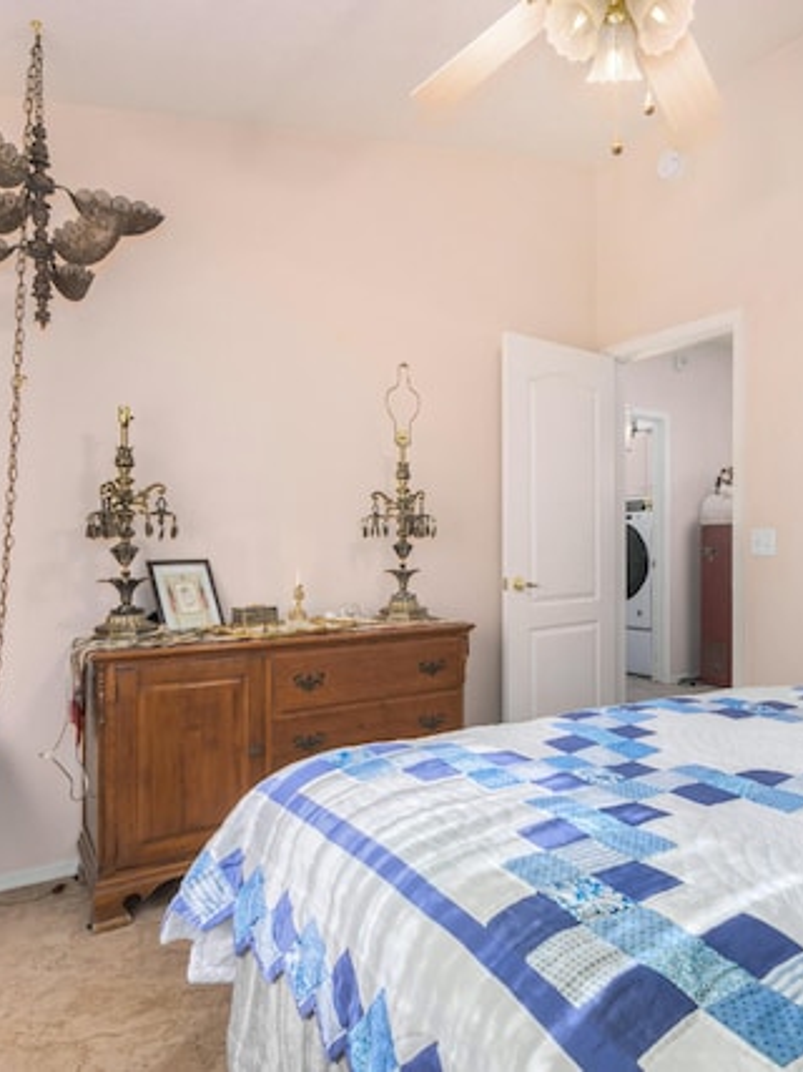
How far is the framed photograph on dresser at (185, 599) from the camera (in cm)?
282.7
